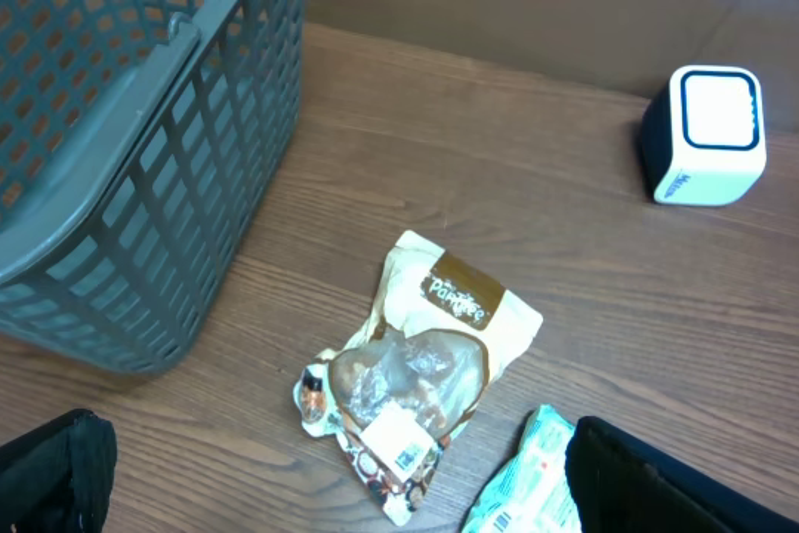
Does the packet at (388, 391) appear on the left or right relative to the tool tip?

right

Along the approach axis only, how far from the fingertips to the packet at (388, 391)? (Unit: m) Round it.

0.23

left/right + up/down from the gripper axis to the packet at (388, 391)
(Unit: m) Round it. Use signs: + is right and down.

(0.04, 0.19)

